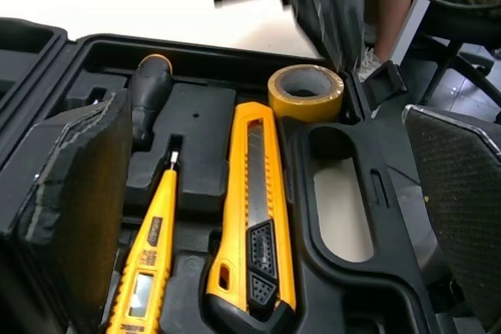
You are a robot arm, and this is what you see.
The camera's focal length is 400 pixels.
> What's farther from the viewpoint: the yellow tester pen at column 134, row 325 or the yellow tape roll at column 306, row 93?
The yellow tape roll is the more distant one.
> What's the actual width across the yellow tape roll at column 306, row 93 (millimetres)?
Something like 44 millimetres.
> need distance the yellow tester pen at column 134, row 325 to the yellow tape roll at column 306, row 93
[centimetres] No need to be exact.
Roughly 17 centimetres in a straight line.
